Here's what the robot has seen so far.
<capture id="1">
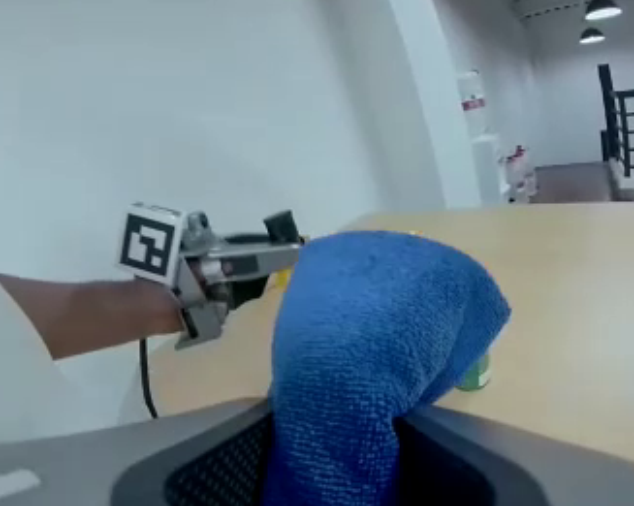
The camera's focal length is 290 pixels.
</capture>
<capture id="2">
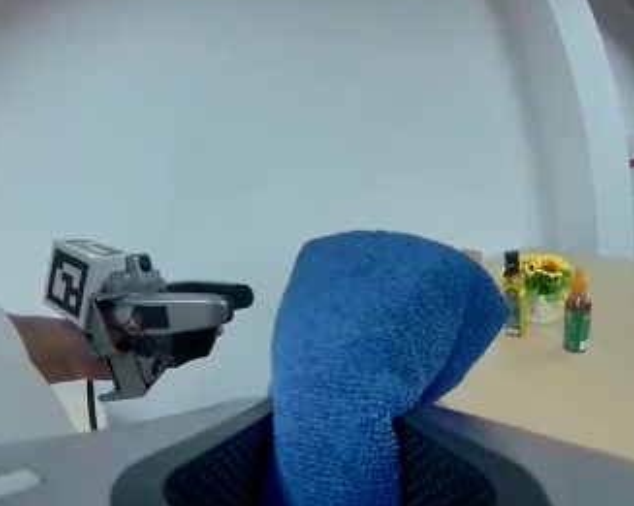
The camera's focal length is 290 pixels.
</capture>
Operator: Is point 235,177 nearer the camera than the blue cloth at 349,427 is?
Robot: no
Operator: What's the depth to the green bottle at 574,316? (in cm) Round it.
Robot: 46
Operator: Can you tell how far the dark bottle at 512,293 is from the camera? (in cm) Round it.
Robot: 58
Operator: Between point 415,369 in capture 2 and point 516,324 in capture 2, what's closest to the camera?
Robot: point 415,369 in capture 2
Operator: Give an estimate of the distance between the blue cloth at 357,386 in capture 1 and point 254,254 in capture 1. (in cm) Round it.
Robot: 22
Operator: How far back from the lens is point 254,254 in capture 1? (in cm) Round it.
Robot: 29
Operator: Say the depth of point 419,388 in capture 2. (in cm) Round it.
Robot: 10
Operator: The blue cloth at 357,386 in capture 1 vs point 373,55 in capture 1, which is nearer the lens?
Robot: blue cloth at 357,386 in capture 1
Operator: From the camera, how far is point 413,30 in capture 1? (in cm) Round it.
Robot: 112
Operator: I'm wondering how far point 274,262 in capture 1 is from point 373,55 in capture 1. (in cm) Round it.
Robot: 129
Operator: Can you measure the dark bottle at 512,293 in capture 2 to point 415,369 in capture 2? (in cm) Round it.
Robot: 63
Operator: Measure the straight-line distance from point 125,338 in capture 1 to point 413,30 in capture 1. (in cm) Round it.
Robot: 154
